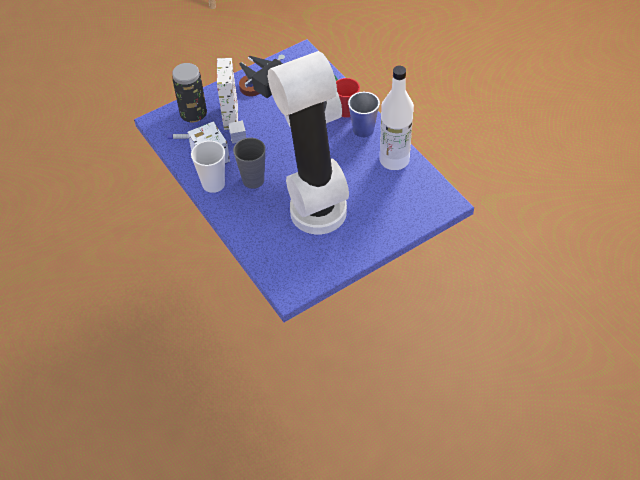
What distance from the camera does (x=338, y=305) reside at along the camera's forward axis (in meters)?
2.96

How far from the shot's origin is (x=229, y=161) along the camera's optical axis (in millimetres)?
2329

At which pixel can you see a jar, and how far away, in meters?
(189, 92), 2.324 meters

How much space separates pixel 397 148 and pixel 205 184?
47.7cm

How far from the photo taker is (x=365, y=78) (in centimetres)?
358.7

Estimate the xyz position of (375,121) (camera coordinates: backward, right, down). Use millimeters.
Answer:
(-2342, 142, -302)

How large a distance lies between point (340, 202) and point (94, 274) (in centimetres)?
119.7

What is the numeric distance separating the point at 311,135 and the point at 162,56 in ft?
6.16

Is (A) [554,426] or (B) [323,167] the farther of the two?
(A) [554,426]

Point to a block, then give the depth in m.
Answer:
(237, 131), 2.342 m

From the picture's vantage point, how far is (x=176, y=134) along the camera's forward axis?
7.793 feet

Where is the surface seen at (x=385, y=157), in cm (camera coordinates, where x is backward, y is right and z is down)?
(-227.6, 16.2, -20.4)

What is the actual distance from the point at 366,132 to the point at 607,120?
1439 millimetres

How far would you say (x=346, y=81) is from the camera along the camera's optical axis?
93.88 inches

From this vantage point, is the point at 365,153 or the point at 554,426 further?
the point at 554,426

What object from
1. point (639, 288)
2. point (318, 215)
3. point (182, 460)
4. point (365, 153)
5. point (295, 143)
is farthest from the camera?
point (639, 288)

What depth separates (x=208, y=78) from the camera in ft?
11.85

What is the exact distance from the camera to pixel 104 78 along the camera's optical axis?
3.63 metres

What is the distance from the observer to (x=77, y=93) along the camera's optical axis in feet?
11.74
